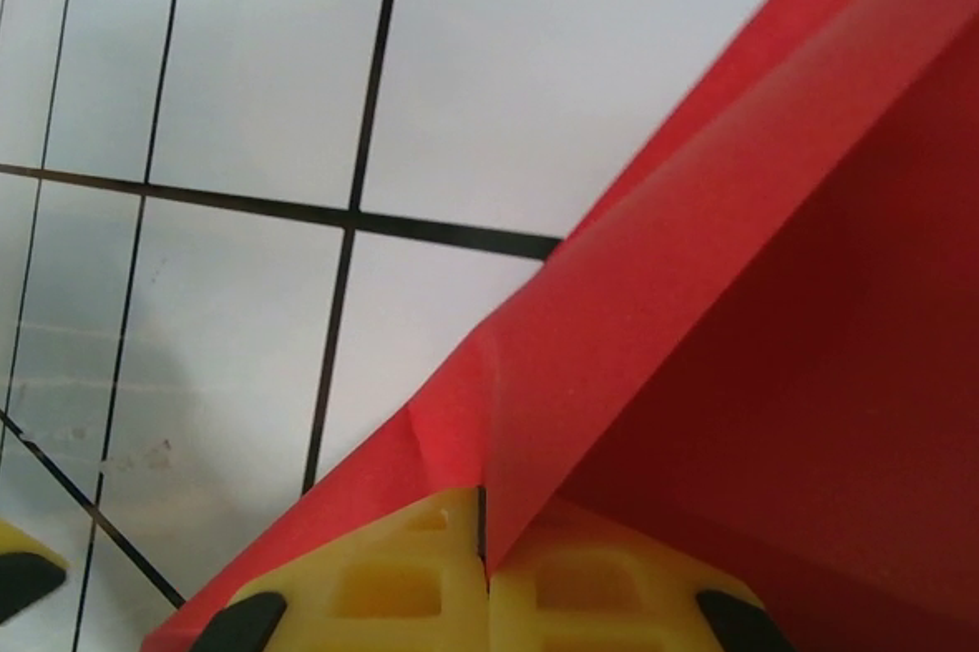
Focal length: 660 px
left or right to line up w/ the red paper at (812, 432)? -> Right
